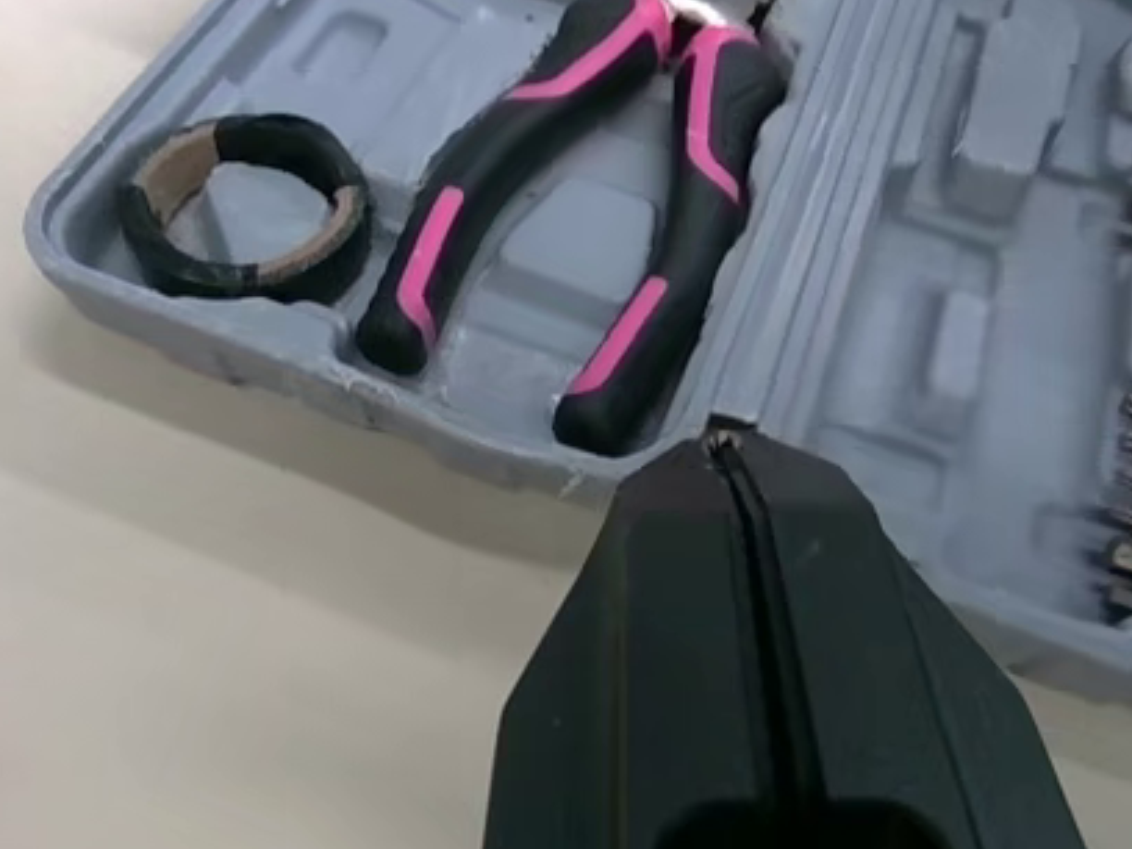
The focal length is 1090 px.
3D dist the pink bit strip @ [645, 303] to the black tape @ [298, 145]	71mm
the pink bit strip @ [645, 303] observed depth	186mm
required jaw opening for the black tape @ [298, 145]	43mm
